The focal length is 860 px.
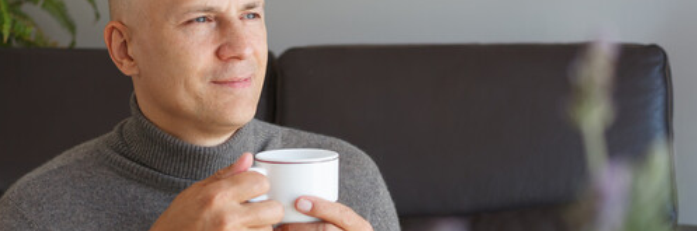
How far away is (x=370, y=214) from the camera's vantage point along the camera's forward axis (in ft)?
3.78

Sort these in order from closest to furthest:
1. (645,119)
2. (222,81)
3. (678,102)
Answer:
(222,81) → (645,119) → (678,102)

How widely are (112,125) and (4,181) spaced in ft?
0.85

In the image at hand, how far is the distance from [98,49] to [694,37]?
142cm

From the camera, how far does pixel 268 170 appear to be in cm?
75

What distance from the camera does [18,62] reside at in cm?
196

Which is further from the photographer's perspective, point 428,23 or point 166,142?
point 428,23

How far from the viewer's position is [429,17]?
7.43ft

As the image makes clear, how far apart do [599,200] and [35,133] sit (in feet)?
5.80

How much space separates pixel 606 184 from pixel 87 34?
91.8 inches

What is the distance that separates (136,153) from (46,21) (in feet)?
5.09

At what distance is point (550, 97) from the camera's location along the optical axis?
5.86ft

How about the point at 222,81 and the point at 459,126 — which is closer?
the point at 222,81

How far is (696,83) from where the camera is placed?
6.91ft

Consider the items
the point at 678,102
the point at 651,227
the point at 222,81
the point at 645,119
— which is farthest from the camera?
the point at 678,102

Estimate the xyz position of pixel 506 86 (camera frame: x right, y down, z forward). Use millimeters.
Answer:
(334, -62, 1815)

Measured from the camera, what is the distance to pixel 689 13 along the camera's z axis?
2.09 meters

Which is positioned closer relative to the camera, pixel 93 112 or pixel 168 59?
pixel 168 59

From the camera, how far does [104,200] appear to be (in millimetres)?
1064

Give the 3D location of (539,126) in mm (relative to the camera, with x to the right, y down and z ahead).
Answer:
(394, 23, 1779)

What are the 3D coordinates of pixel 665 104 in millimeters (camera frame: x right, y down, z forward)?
(657, -23, 1790)

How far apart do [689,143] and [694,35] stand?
0.27 metres

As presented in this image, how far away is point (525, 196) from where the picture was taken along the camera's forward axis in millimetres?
1777
